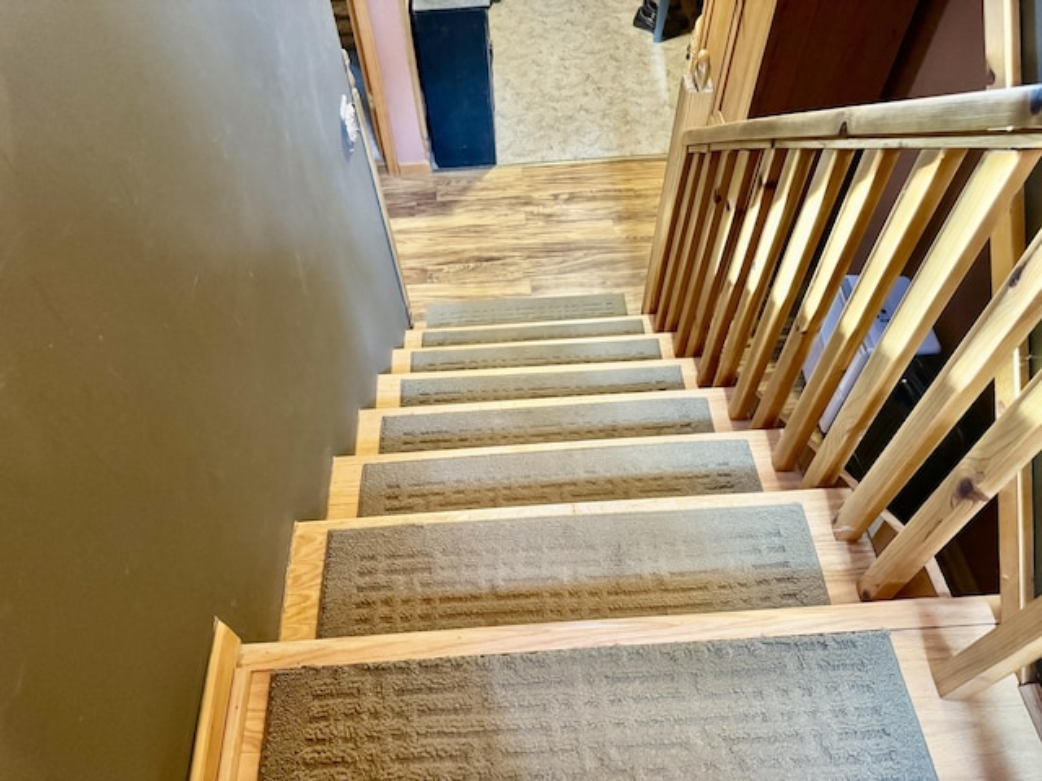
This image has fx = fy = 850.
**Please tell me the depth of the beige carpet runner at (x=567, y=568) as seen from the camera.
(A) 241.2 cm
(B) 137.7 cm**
B

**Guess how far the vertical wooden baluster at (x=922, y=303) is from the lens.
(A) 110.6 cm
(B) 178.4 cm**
A

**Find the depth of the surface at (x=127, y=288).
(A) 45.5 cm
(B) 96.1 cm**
B

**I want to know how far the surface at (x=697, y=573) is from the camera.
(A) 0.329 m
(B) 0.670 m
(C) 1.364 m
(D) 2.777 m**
C

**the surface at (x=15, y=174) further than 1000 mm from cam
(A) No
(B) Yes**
A

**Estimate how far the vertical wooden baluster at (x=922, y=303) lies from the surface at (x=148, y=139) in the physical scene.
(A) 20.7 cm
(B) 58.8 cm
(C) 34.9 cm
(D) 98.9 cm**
D

